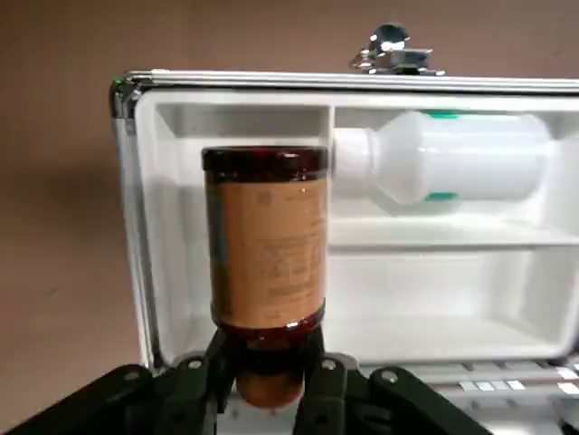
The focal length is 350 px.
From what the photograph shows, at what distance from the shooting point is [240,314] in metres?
0.12

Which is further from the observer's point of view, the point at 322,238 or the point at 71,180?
the point at 71,180

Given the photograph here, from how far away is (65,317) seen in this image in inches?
11.76

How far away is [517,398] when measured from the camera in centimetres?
19.5

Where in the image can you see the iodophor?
(265, 238)

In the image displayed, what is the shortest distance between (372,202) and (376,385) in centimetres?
12.1

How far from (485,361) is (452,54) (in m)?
0.21

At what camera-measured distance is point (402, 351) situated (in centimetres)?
20.1

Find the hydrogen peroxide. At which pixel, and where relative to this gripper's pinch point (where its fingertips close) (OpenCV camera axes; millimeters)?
(450, 167), offset (81, -76, 2)

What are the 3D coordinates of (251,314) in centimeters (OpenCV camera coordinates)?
(-1.3, 3.0, 11.5)

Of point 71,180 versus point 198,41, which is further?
point 71,180

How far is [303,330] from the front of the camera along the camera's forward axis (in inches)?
4.73

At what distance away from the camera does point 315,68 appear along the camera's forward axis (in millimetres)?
256

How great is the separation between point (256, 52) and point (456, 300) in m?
0.22

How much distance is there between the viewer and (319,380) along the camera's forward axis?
0.330 ft

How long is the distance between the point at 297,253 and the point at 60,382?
32.5 centimetres

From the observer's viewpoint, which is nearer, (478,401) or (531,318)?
(478,401)

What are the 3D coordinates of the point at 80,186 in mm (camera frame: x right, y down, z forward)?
(-162, -28, 269)

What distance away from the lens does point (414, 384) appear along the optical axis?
98 mm
